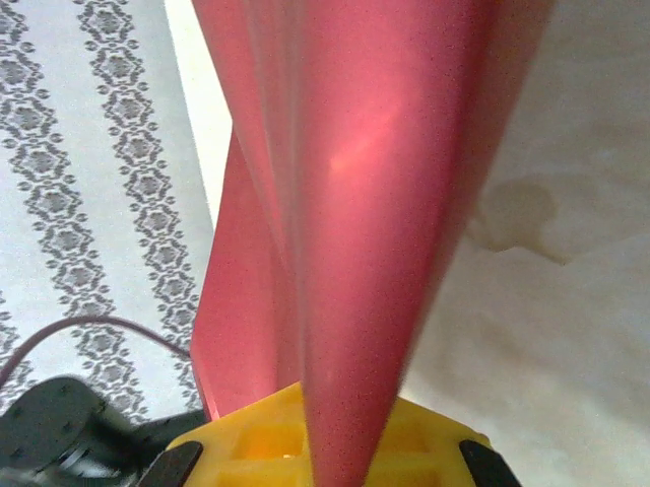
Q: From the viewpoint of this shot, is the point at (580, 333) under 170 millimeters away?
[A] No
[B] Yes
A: [B] Yes
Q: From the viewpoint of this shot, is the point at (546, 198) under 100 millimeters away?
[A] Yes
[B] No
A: [B] No
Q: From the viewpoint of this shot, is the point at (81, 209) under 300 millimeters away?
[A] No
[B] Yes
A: [A] No
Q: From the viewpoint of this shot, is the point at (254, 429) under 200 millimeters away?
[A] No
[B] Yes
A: [B] Yes
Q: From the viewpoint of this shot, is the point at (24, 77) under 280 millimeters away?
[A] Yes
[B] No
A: [B] No
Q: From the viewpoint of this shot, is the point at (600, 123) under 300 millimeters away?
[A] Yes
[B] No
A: [A] Yes
